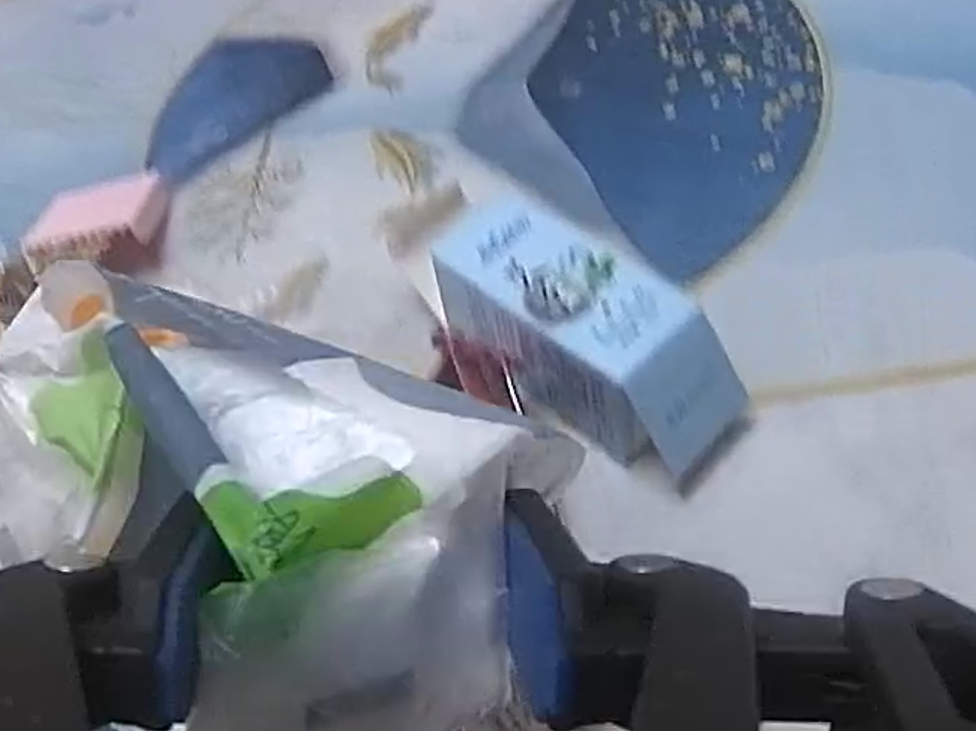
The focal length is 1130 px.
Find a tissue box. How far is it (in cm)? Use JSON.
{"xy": [593, 336], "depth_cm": 26.4}
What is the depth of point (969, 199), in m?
0.298
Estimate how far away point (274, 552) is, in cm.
12.2
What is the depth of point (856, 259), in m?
0.296
